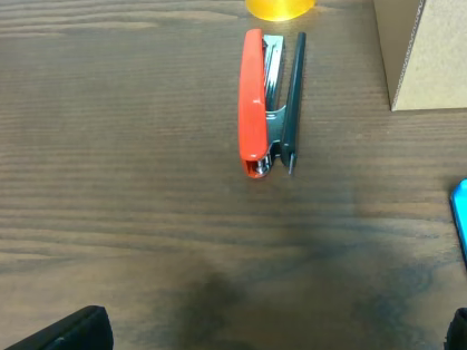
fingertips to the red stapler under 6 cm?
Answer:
No
